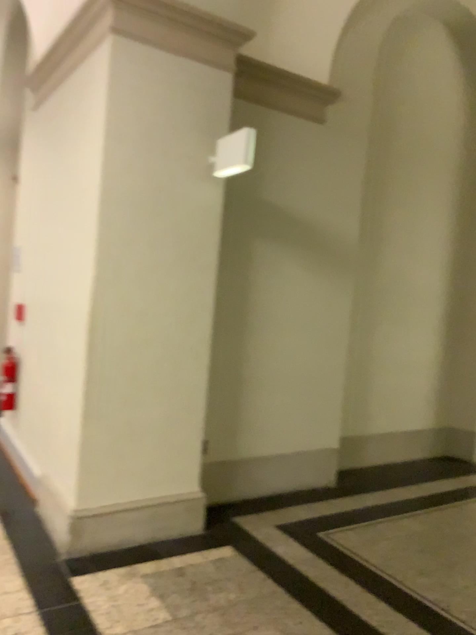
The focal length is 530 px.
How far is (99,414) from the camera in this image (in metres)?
2.94

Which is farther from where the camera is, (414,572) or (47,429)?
(47,429)

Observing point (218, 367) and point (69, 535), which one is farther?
point (218, 367)

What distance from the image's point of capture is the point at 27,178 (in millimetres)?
4312

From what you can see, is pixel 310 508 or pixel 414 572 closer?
pixel 414 572

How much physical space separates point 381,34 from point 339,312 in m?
2.31

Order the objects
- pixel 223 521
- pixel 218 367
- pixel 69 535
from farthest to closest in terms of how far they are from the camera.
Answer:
pixel 218 367, pixel 223 521, pixel 69 535

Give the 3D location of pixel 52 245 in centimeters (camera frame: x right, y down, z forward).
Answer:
(-125, -47, 358)

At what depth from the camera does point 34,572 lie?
8.73 ft

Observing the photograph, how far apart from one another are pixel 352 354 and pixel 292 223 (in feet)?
4.71

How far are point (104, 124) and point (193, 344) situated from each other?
1331 millimetres

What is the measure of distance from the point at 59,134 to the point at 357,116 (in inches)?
89.4

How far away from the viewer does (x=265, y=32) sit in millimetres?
3629

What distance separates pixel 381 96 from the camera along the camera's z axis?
4.89m

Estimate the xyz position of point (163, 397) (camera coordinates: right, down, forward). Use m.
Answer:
(-0.44, 0.48, 3.15)

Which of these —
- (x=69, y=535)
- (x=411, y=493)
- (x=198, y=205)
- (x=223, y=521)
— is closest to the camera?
(x=69, y=535)

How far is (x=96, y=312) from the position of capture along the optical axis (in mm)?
2877

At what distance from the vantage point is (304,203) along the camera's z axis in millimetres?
3996

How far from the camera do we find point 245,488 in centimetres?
391

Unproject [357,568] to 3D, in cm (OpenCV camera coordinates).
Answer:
(66, 141, 298)

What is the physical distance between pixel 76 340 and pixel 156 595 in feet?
4.54

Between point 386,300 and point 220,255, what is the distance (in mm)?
2007

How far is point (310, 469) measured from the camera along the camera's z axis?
13.9 feet
